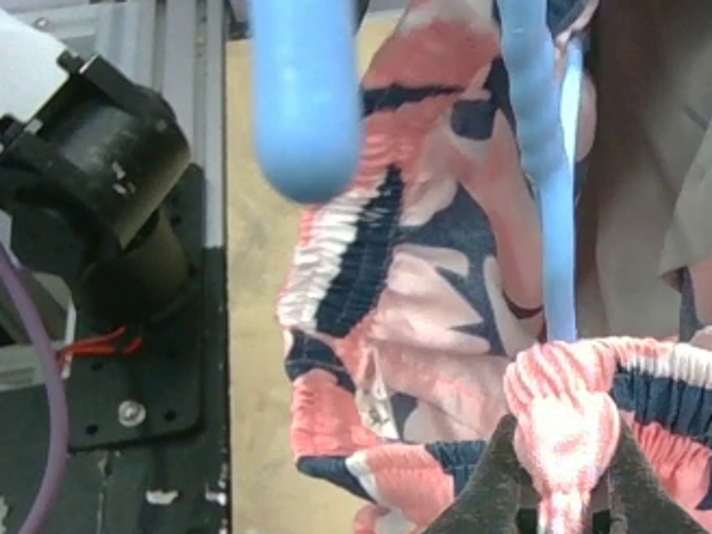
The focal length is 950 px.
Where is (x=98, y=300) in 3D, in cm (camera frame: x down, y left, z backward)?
(1.9, 13.1, -54.1)

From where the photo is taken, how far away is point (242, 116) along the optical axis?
0.69 meters

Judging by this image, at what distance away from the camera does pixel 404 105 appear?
6.83 inches

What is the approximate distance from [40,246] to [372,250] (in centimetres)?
34.6

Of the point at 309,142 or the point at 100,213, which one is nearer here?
the point at 309,142

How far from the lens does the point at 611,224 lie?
185mm

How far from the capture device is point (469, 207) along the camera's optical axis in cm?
18.2

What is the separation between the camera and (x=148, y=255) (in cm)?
53.6

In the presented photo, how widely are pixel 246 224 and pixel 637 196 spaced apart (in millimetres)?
456

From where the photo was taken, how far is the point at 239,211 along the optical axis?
63.0 cm

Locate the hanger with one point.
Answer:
(537, 126)

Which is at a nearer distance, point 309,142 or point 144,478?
point 309,142

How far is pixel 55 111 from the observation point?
0.48 meters

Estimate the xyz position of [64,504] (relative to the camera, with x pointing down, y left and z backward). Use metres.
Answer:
(0.121, 0.142, -0.511)

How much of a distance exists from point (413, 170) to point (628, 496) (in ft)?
0.30

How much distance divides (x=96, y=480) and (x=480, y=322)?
379 millimetres

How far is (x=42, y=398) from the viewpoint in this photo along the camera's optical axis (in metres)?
0.56

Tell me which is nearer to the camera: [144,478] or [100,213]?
[100,213]
